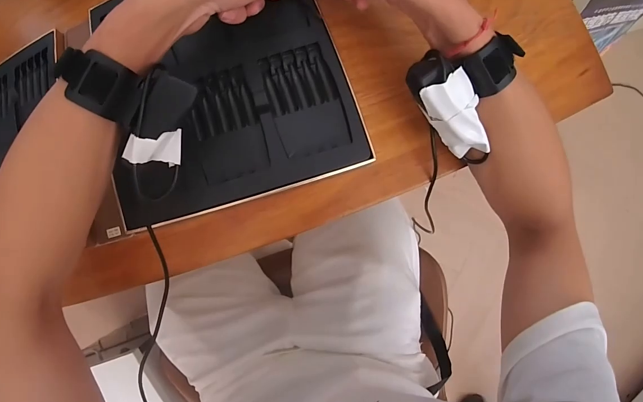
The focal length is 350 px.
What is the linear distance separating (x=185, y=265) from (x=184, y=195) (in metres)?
0.064

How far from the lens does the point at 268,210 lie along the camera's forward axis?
29.0 cm

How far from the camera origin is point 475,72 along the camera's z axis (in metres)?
0.227

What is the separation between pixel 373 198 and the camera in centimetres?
30.3

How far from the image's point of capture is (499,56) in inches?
8.42

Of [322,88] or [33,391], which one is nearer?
[33,391]

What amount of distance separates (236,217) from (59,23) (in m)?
0.325

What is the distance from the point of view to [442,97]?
0.224m

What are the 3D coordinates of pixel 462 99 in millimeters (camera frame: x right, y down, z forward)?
(105, -71, 230)

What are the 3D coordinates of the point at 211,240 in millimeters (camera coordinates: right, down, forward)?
(-93, 34, 283)

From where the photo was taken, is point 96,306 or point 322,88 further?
point 96,306

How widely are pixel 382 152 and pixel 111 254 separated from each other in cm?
26.7

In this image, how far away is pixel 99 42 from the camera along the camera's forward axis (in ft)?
0.523

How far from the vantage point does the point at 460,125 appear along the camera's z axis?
240 millimetres

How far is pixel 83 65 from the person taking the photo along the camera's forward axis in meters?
0.157

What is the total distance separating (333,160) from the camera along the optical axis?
27.9cm

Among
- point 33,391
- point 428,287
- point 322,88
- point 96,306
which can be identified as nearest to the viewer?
point 33,391

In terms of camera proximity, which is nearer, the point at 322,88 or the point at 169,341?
the point at 322,88

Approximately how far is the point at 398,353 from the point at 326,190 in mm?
318

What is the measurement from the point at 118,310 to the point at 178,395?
83.5cm

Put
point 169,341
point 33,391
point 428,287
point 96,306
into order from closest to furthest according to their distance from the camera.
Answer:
point 33,391 → point 169,341 → point 428,287 → point 96,306

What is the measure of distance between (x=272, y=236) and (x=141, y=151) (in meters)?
0.136

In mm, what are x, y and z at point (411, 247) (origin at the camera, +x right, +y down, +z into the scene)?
(148, 76, 551)
